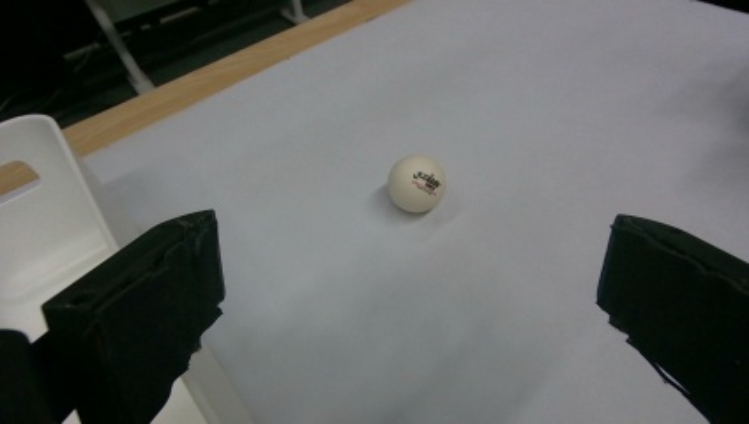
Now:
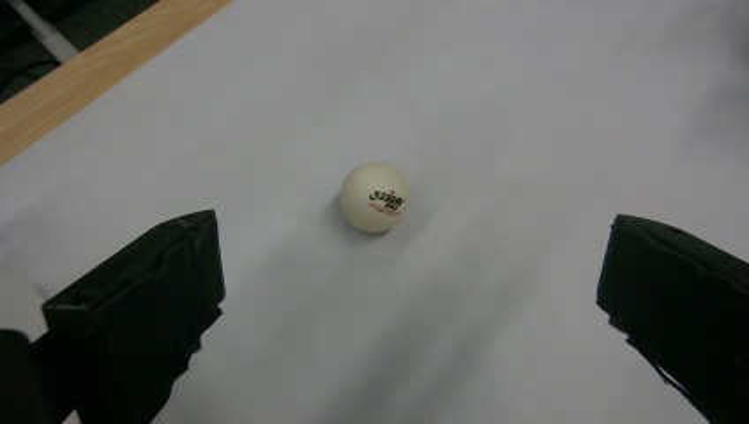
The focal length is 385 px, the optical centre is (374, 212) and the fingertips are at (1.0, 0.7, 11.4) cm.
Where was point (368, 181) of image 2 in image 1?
[412, 165]
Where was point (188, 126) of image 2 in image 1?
[264, 128]
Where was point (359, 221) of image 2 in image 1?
[402, 200]
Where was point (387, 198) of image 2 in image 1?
[427, 178]
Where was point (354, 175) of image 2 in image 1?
[400, 163]
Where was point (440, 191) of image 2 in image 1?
[471, 191]
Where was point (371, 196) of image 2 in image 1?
[415, 175]
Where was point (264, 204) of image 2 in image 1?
[320, 188]
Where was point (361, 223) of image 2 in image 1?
[404, 202]
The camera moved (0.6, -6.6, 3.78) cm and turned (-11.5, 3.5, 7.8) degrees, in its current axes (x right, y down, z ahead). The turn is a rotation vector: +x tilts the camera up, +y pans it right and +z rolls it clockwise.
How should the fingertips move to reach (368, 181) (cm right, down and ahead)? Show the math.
In image 1: (412, 165)
Lens distortion: small
Without the rotation = (412, 165) rotated by (11.5, -3.5, -7.8) degrees = (377, 81)
Shift in y = 81 − 181 = -100 px
Pixels from centre = 81 − 212 = -131 px
Depth = (focal length × move down − pixels from centre × move ahead) ÷ shift = (385 × (-6.6) − (-131) × 3.78) ÷ (-100) = (-2541 − (-495.18)) ÷ (-100) = -2045.82 ÷ (-100) = 20.5 cm
Right of the camera = (x − centre x) × depth ÷ focal length = (368 − 374) × 20.5 ÷ 385 = -0.3 cm
Down from the camera = (y − centre y) × depth ÷ focal length = (181 − 212) × 20.5 ÷ 385 = -1.7 cm
From the fingertips = (right, down, depth) − fingertips = (-0.3, -1.7, 20.5) − (1.0, 0.7, 11.4) = (-1.3, -2.4, 9.1) cm
Between the fingers? no
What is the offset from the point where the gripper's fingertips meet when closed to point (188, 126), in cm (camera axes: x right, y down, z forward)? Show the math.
In image 1: (264, 128)
Lens distortion: small
Without the rotation = (264, 128) rotated by (11.5, -3.5, -7.8) degrees = (213, 59)
Shift in y = 59 − 126 = -67 px
Pixels from centre = 59 − 212 = -153 px
Depth = (focal length × move down − pixels from centre × move ahead) ÷ shift = (385 × (-6.6) − (-153) × 3.78) ÷ (-67) = (-2541 − (-578.34)) ÷ (-67) = -1962.66 ÷ (-67) = 29.3 cm
Right of the camera ≈ -14.3 cm
Down from the camera ≈ -6.6 cm
From the fingertips = (right, down, depth) − fingertips = (-14.3, -6.6, 29.3) − (1.0, 0.7, 11.4) = (-15.3, -7.3, 17.9) cm
Between the fingers? no
